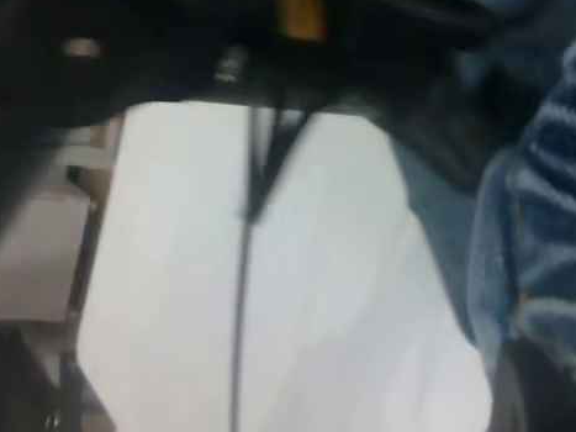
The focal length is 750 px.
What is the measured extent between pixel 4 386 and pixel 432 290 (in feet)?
8.311

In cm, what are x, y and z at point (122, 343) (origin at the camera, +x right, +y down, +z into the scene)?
(-17.2, 13.3, 79.2)

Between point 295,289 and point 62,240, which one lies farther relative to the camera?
point 62,240

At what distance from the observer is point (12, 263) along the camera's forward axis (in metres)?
3.231

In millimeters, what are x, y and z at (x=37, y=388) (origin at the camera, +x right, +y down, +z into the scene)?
(-896, 616, 2749)

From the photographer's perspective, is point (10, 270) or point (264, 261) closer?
point (264, 261)

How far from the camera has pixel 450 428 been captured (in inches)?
16.15

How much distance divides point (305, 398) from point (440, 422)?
12.8 cm

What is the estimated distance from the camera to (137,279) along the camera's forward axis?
0.774m

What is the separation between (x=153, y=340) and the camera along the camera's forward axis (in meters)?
0.730

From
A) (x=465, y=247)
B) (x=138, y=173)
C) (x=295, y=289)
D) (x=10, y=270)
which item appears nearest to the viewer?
(x=465, y=247)

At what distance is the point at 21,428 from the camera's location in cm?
266.9

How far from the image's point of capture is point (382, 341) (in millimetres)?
460

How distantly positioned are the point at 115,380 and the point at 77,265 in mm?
2711

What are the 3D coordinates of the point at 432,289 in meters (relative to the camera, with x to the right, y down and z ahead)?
(0.082, 0.042, 0.429)

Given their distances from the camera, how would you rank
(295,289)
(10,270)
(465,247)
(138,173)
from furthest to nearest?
(10,270) → (138,173) → (295,289) → (465,247)

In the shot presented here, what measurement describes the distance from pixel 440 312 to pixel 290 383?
0.157m

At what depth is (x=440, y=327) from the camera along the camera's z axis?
421 millimetres

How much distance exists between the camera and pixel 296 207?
548 mm

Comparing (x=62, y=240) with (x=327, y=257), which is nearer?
(x=327, y=257)

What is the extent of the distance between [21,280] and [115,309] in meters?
2.653

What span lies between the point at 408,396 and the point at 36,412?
98.16 inches

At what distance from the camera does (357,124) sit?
49.6cm
